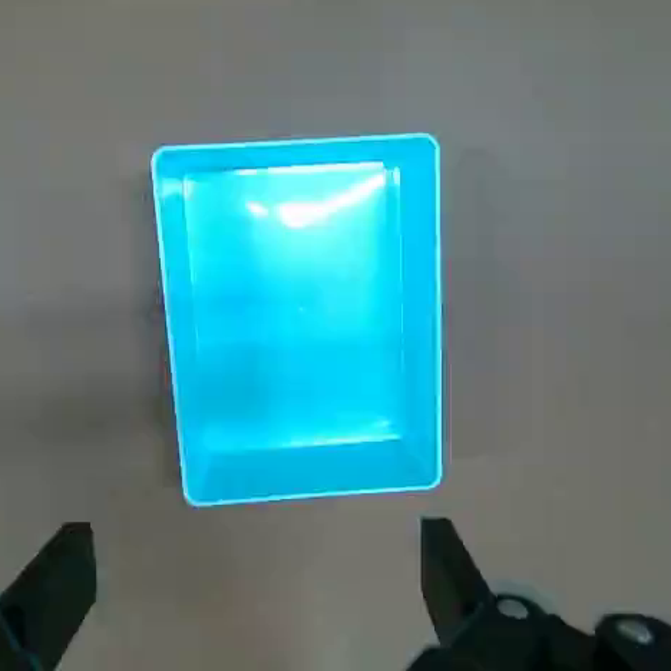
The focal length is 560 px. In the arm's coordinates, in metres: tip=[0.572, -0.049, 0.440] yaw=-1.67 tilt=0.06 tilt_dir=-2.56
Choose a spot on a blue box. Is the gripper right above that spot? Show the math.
Blue box: at (298, 320)
Spot straight below the gripper: (271, 316)
Error right in the image ~ 0.029 m
Error up in the image ~ -0.005 m
Image right, in the arm's axes = (cos(yaw), sin(yaw)) = (cos(-1.67), sin(-1.67)) = (-0.099, -0.995)
Image up, in the arm's axes = (-sin(yaw), cos(yaw)) = (0.995, -0.099)
Move = error right * image right + error up * image up = 0.029 * (-0.099, -0.995) + (-0.005) * (0.995, -0.099) = (-0.008, -0.028) m
Target = tip + move = (0.572, -0.049) + (-0.008, -0.028) = (0.564, -0.077) m
Length of the move = sqrt((-0.008)**2 + (-0.028)**2) = 0.029 m
Lined up (within 0.02 m)? 0.029 >= 0.02, so no
